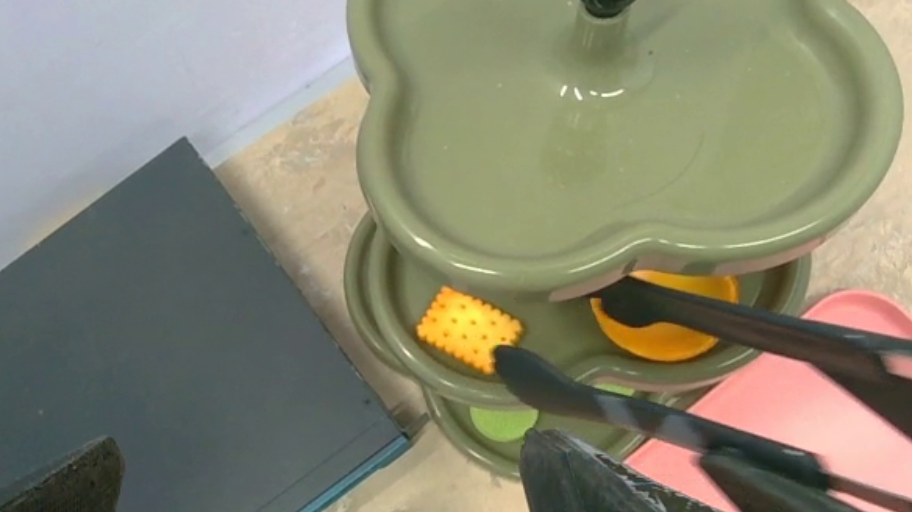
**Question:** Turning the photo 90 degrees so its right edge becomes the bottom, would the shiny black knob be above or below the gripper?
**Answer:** Below

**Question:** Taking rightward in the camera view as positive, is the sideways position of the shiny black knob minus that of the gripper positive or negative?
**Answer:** Positive

